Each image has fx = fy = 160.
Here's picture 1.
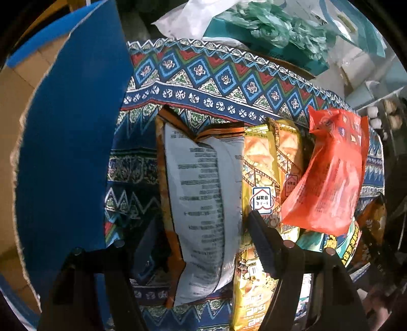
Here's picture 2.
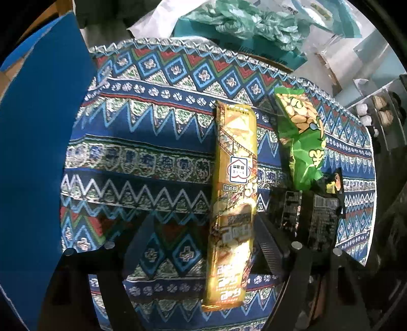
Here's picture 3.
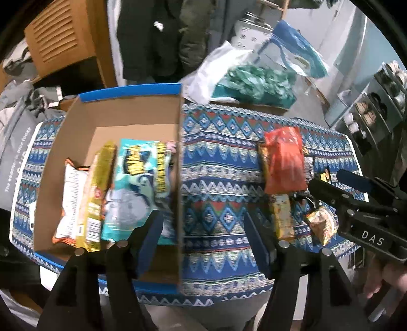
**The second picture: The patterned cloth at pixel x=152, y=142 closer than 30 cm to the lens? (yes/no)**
yes

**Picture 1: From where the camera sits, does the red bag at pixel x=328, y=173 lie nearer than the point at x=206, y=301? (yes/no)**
yes

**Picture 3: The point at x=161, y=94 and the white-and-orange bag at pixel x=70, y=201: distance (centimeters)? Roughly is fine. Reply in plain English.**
About 25 cm, straight-line.

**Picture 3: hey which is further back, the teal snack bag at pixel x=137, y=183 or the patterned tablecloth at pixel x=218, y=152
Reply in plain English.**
The patterned tablecloth, I'd say.

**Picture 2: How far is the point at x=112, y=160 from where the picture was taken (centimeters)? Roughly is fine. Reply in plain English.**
It's 13 cm away.

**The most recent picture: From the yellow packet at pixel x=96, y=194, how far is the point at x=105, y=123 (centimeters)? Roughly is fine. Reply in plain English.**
The distance is about 19 cm.

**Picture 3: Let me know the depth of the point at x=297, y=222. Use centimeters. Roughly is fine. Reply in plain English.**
Its depth is about 28 cm.

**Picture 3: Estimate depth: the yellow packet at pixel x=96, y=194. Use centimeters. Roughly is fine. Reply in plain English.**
20 cm or so.

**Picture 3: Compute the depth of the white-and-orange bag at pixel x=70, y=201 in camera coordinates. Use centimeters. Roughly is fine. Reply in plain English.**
Looks like 18 cm.

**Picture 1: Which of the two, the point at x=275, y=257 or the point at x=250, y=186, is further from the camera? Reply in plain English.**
Farther: the point at x=250, y=186

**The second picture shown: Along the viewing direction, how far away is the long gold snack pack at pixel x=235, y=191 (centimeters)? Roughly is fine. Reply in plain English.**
Somewhere near 13 cm.

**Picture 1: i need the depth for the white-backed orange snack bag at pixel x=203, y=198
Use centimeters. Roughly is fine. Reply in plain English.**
Roughly 9 cm from the viewpoint.

